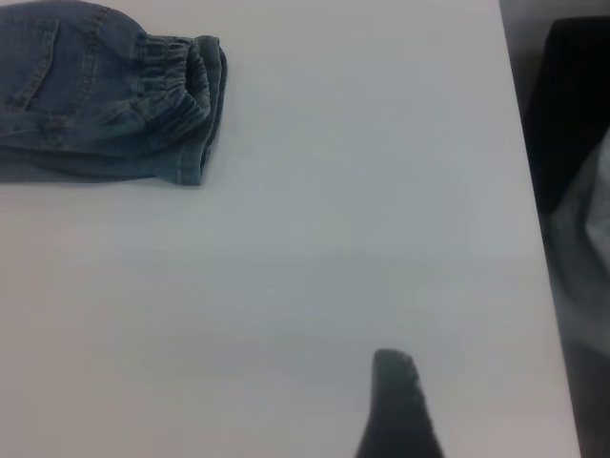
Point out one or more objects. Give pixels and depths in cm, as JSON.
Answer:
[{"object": "pants", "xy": [96, 94], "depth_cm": 54.2}]

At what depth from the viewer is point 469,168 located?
1.696ft

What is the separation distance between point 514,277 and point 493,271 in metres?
0.016

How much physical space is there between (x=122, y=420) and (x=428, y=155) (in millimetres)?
335

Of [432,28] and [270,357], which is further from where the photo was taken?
[432,28]

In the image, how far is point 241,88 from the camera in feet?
1.874

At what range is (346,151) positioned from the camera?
0.528m

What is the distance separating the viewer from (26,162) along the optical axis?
517mm

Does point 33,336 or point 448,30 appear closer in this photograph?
point 33,336

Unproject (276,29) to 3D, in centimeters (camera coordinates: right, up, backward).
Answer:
(-2.4, 21.8, -62.0)

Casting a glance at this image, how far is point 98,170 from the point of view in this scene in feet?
1.678

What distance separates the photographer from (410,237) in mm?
478

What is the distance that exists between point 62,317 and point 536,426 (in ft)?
1.140

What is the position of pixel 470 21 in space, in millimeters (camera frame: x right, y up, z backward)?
(183, 228, -626)

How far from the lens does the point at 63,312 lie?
17.38 inches

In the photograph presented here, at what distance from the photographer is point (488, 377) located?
414mm

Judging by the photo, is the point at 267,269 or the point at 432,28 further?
the point at 432,28

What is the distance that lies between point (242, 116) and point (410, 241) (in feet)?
0.660
